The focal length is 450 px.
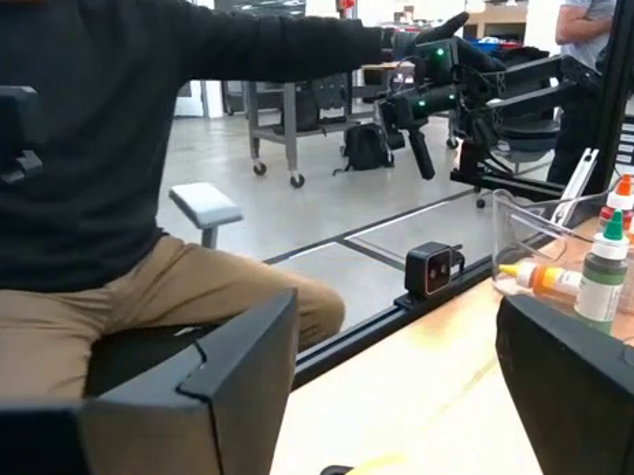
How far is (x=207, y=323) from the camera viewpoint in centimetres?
71.0

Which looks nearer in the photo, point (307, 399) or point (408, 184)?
point (307, 399)

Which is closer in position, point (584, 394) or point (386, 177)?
point (584, 394)

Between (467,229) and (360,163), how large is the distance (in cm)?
166.1

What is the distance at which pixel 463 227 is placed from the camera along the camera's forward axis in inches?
115.38

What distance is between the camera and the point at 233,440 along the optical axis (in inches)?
2.67

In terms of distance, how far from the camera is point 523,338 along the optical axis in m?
0.087

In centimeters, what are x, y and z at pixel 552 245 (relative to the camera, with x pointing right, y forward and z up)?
(24.0, 43.2, -0.8)

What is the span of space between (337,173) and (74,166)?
370.9 centimetres

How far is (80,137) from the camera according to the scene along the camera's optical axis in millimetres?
565

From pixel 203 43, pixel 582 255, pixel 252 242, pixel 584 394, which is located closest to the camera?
pixel 584 394

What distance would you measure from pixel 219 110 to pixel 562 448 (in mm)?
6046

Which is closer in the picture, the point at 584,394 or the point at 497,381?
the point at 584,394

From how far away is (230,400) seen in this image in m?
0.066

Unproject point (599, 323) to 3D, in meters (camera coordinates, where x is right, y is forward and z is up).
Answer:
(0.257, 0.381, -0.079)

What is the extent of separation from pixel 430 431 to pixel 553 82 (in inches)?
26.29

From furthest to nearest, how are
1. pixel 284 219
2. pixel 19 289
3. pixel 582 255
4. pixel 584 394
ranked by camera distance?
1. pixel 284 219
2. pixel 19 289
3. pixel 582 255
4. pixel 584 394

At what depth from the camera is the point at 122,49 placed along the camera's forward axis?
57.6 cm

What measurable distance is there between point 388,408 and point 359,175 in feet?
12.689

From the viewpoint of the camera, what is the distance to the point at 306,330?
0.689m

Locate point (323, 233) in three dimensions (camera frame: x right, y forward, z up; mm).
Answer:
(51, 2872, 28)

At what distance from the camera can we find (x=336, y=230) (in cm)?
291.8

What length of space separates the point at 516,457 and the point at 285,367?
26.5 cm
